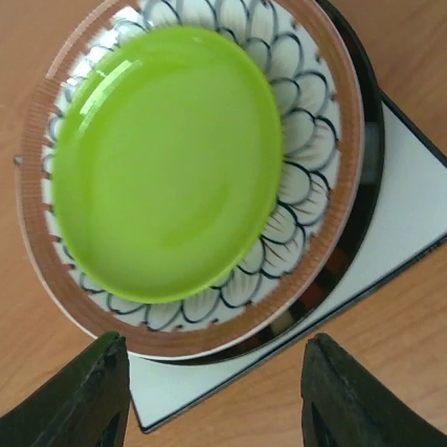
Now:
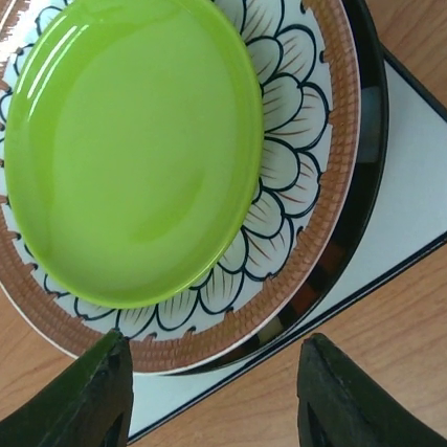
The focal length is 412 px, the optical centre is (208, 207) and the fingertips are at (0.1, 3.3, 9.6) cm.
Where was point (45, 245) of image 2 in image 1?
[84, 248]
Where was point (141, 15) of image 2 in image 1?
[181, 57]
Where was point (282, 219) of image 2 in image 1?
[295, 227]
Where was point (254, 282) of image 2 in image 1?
[271, 279]
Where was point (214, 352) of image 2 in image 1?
[236, 336]
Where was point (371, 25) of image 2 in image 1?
[371, 74]
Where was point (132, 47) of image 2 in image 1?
[171, 83]
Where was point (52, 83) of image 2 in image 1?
[102, 108]
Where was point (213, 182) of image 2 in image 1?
[236, 197]
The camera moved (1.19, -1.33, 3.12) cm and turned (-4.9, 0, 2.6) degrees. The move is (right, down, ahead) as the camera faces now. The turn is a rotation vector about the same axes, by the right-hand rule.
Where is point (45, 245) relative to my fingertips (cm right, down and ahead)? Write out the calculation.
In image 1: (84, 248)
Lens distortion: small
With the camera's turn undone = (84, 248) rotated by (4.9, 0, -2.6) degrees = (86, 218)
Disparity in x = 86 - 45 = 41 px
Pixels from centre = 86 - 208 = -122 px
Depth = (focal length × move right - pixels from centre × move ahead) / disparity = (412 × 1.19 - (-122) × 3.12) / 41 = (490.28 - (-380.64)) / 41 = 870.92 / 41 = 21.2 cm
Right of the camera = (x - centre x) × depth / focal length = (45 - 208) × 21.2 / 412 = -8.4 cm
Down from the camera = (y - centre y) × depth / focal length = (245 - 207) × 21.2 / 412 = 2.0 cm
Offset = (right, down, depth) - fingertips = (-8.4, 2.0, 21.2) - (0.1, 3.3, 9.6) = (-8.5, -1.3, 11.6) cm
Would the fingertips close on that exact spot? no
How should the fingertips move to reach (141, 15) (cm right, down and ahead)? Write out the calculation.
In image 1: (181, 57)
Lens distortion: small
With the camera's turn undone = (181, 57) rotated by (4.9, 0, -2.6) degrees = (172, 17)
Disparity in x = 172 - 141 = 31 px
Pixels from centre = 172 - 208 = -36 px
Depth = (focal length × move right - pixels from centre × move ahead) / disparity = (412 × 1.19 - (-36) × 3.12) / 31 = (490.28 - (-112.32)) / 31 = 602.6 / 31 = 19.4 cm
Right of the camera = (x - centre x) × depth / focal length = (141 - 208) × 19.4 / 412 = -3.2 cm
Down from the camera = (y - centre y) × depth / focal length = (15 - 207) × 19.4 / 412 = -9.0 cm
Offset = (right, down, depth) - fingertips = (-3.2, -9.0, 19.4) - (0.1, 3.3, 9.6) = (-3.3, -12.3, 9.8) cm
Would the fingertips close on that exact spot? no
